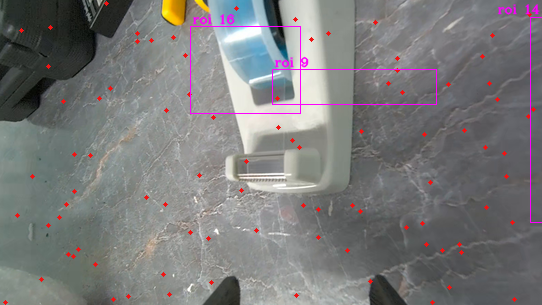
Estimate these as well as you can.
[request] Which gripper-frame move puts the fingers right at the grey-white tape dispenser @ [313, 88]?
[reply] 2 mm to the right, 70 mm up, 41 mm forward
